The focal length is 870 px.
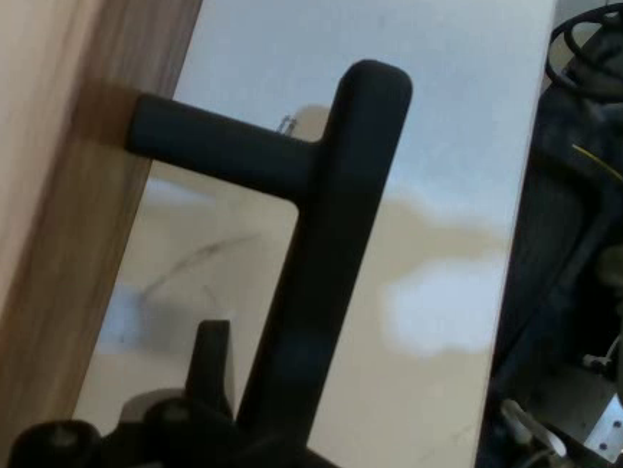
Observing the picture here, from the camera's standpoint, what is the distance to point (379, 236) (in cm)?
25.1

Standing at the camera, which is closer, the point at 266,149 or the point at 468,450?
the point at 266,149

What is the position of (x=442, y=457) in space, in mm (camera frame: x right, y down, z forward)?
(36, 62, 250)

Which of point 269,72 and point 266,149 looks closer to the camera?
point 266,149

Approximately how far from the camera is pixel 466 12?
0.824ft

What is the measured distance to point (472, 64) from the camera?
0.824ft

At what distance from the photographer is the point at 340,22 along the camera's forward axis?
250 mm

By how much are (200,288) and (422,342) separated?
65mm

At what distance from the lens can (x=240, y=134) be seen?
167mm

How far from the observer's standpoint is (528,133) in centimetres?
25.3

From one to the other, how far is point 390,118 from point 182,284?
10.5cm

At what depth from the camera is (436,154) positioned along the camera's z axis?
0.823 feet

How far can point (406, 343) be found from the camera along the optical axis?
0.821 feet

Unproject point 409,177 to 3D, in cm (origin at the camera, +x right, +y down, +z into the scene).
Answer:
(2.8, -1.6, 25.1)

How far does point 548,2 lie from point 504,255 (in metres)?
0.074

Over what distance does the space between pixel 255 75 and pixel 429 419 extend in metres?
0.110

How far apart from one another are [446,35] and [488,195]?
47 mm

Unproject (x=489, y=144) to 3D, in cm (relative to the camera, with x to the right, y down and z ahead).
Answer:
(5.1, -2.6, 25.1)

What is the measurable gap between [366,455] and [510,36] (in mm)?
126

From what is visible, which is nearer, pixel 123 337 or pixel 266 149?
pixel 266 149

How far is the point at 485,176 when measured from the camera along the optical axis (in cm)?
25.1
